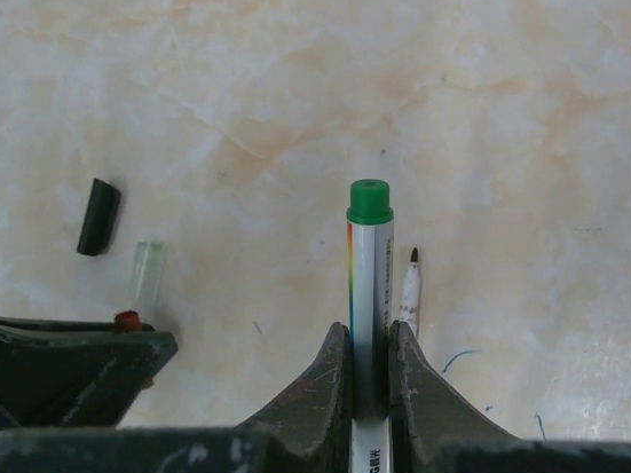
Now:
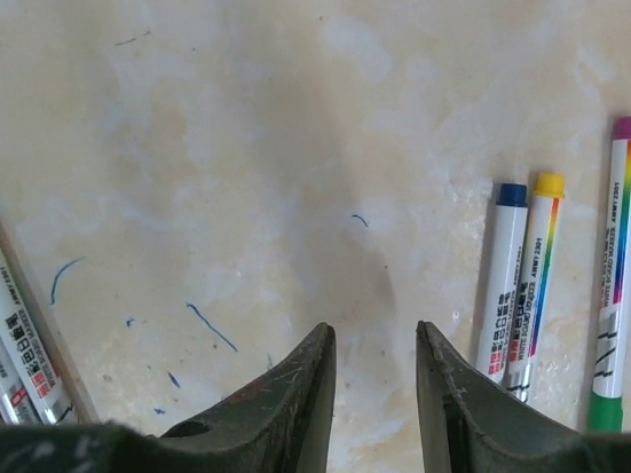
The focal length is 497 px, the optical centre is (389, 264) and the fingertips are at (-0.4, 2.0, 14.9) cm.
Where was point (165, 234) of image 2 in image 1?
[545, 360]
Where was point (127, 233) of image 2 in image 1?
[519, 349]
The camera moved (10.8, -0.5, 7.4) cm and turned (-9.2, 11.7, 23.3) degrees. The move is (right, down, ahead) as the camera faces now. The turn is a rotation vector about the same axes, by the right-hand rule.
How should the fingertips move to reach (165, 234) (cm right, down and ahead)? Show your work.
In image 1: (545, 360)
Lens distortion: small
Corrected for the turn = (545, 360) rotated by (9.2, -11.7, -23.3) degrees = (448, 233)
Disparity in x = 448 − 165 = 283 px
Pixels from centre = 448 − 389 = 59 px
Depth = (focal length × move right − pixels from centre × move ahead) ÷ disparity = (497 × 10.8 − 59 × 7.4) ÷ 283 = (5367.6 − 436.6) ÷ 283 = 4931 ÷ 283 = 17.4 cm
Right of the camera = (x − centre x) × depth ÷ focal length = (165 − 389) × 17.4 ÷ 497 = -7.8 cm
Down from the camera = (y − centre y) × depth ÷ focal length = (234 − 264) × 17.4 ÷ 497 = -1.1 cm
From the fingertips = (right, down, depth) − fingertips = (-7.8, -1.1, 17.4) − (-0.4, 2.0, 14.9) = (-7.4, -3.1, 2.5) cm
Between the fingers? no
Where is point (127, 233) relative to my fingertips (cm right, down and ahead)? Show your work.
In image 1: (519, 349)
Lens distortion: small
Corrected for the turn = (519, 349) rotated by (9.2, -11.7, -23.3) degrees = (423, 233)
Disparity in x = 423 − 127 = 296 px
Pixels from centre = 423 − 389 = 34 px
Depth = (focal length × move right − pixels from centre × move ahead) ÷ disparity = (497 × 10.8 − 34 × 7.4) ÷ 296 = (5367.6 − 251.6) ÷ 296 = 5116 ÷ 296 = 17.3 cm
Right of the camera = (x − centre x) × depth ÷ focal length = (127 − 389) × 17.3 ÷ 497 = -9.1 cm
Down from the camera = (y − centre y) × depth ÷ focal length = (233 − 264) × 17.3 ÷ 497 = -1.1 cm
From the fingertips = (right, down, depth) − fingertips = (-9.1, -1.1, 17.3) − (-0.4, 2.0, 14.9) = (-8.7, -3.1, 2.4) cm
Between the fingers? no
